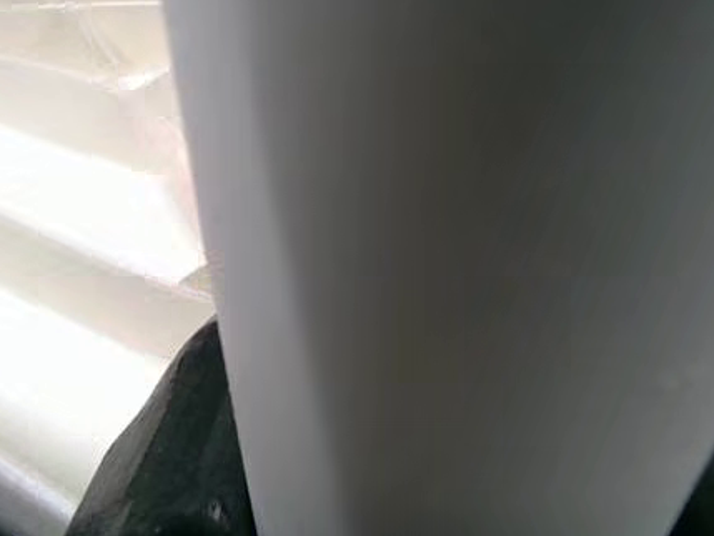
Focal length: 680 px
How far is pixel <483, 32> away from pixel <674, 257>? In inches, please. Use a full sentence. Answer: The estimated distance from pixel <674, 257> to pixel <483, 32> is 0.9 inches.
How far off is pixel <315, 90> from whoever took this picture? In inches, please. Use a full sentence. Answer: From where the picture was taken, pixel <315, 90> is about 1.8 inches away.
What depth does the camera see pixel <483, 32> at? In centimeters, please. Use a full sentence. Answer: From the viewpoint of this photo, pixel <483, 32> is 4.2 centimeters away.
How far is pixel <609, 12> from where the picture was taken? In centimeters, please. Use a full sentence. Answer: In camera coordinates, pixel <609, 12> has a depth of 4.1 centimeters.
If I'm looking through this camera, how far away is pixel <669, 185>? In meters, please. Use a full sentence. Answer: In this image, the depth of pixel <669, 185> is roughly 0.046 meters.
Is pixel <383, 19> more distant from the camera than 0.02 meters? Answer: yes
